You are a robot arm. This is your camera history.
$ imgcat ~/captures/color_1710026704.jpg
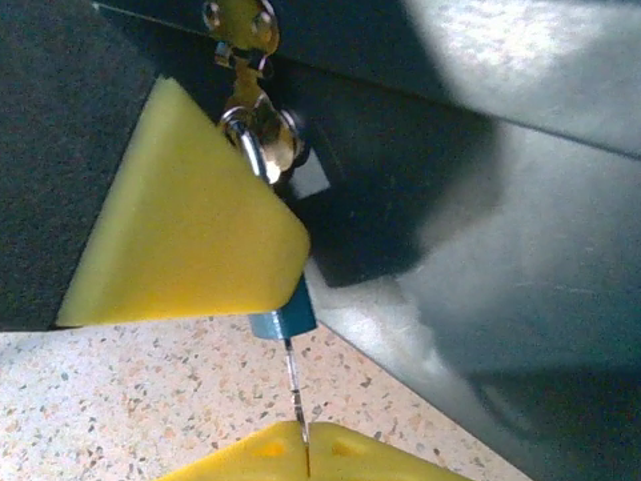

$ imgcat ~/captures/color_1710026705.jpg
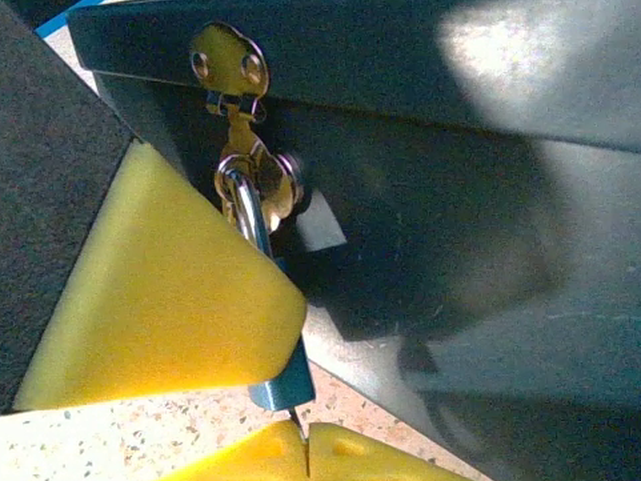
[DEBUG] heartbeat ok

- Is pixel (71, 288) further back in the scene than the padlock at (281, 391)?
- no
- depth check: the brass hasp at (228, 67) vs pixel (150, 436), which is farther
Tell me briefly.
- Pixel (150, 436) is the farther one.
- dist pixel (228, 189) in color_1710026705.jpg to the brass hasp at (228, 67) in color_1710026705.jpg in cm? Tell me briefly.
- It comes to 2.2 centimeters.
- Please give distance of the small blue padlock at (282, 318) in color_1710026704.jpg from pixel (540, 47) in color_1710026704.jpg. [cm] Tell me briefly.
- Looks like 6.0 centimeters.
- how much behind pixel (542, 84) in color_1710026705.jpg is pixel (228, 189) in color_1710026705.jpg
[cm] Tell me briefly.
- Around 4.1 centimeters, I think.
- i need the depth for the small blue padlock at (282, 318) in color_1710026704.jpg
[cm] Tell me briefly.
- Looks like 9.5 centimeters.
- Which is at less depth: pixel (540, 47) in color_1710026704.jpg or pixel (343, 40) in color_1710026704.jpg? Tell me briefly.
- pixel (540, 47) in color_1710026704.jpg
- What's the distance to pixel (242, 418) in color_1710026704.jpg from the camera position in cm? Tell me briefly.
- I'd estimate 17.0 centimeters.
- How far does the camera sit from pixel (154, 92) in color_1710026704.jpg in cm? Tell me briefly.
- About 6.6 centimeters.
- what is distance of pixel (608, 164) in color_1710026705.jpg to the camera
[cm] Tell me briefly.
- It's about 5.8 centimeters away.
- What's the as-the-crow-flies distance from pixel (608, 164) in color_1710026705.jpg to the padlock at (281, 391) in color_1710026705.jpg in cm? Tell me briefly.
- Somewhere around 5.9 centimeters.
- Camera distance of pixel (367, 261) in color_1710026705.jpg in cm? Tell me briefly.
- 9.5 centimeters.
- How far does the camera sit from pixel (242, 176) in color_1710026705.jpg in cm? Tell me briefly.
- Estimated at 9.4 centimeters.
